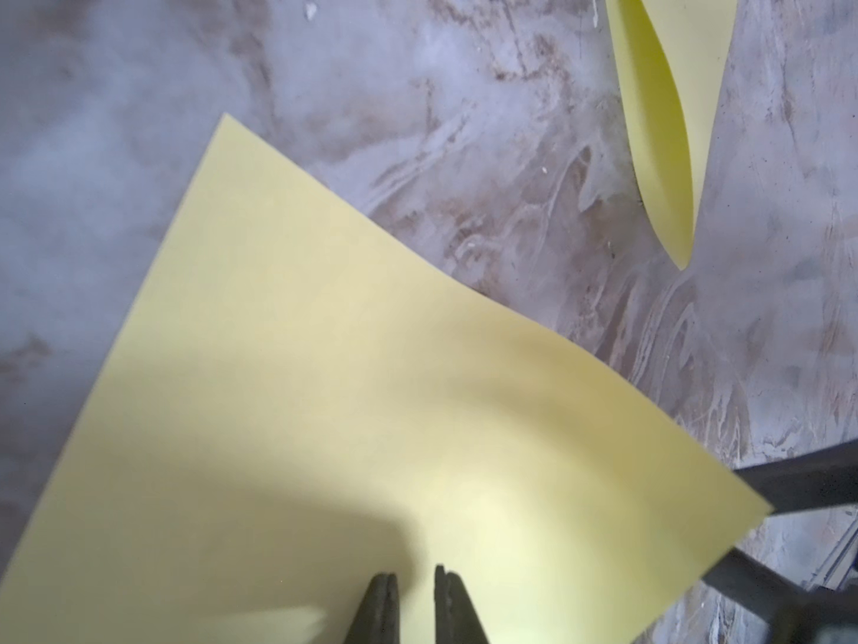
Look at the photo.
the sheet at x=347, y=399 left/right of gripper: left
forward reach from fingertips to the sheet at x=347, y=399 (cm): 1
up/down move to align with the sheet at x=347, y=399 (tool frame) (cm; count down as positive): -4
